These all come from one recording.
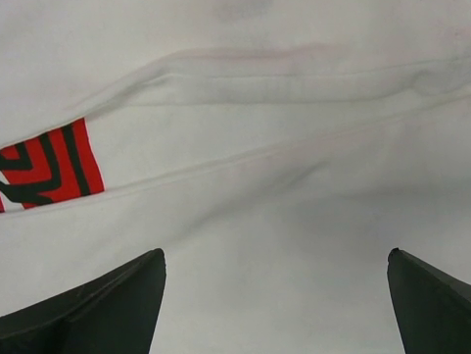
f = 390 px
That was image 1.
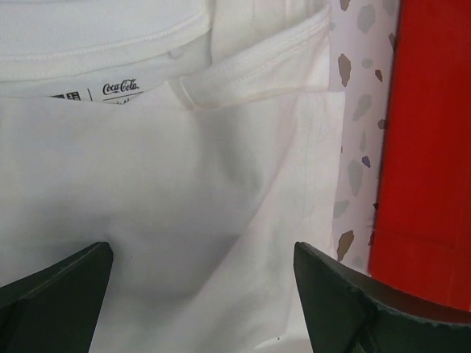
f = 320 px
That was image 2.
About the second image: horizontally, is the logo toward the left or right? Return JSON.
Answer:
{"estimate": "left"}
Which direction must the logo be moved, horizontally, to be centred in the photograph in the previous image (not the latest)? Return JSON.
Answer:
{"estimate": "right"}
